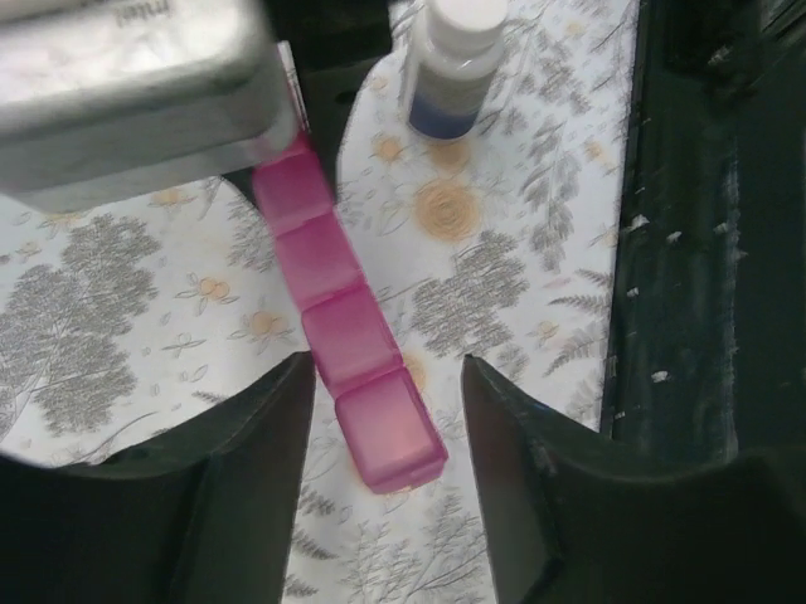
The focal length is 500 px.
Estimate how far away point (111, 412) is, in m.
0.250
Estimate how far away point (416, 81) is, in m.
0.268
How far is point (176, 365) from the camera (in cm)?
26.0
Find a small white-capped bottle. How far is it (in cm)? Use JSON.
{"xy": [455, 57], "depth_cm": 24.4}
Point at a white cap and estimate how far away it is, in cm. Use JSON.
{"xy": [460, 24], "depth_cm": 22.9}
